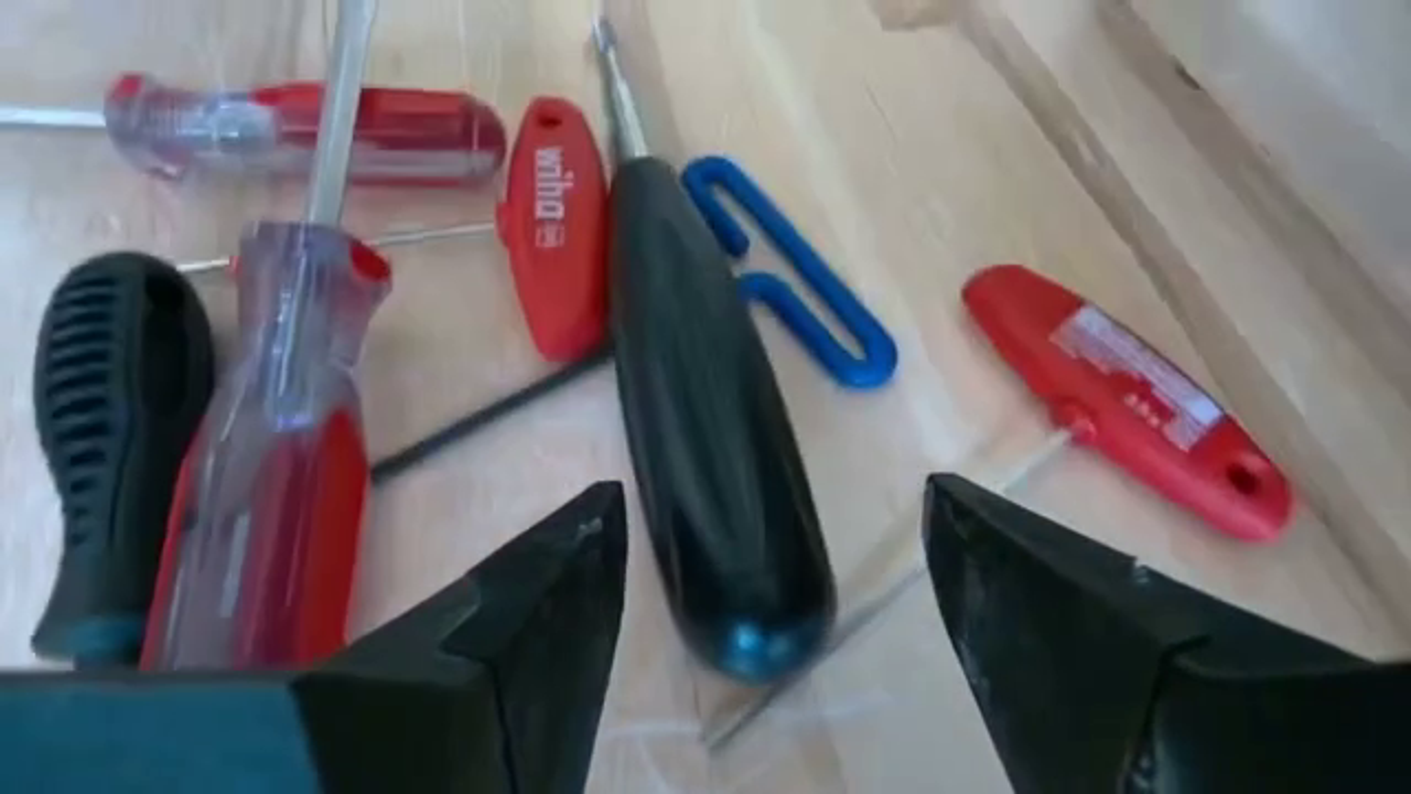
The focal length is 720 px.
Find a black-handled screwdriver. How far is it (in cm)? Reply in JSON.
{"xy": [706, 442], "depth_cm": 11.8}
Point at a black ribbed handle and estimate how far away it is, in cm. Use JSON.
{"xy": [111, 442], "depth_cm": 12.7}
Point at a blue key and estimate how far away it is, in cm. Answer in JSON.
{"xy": [796, 263], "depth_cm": 17.6}
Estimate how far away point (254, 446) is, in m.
0.124
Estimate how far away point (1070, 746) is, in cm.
7.0
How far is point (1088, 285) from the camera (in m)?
0.178
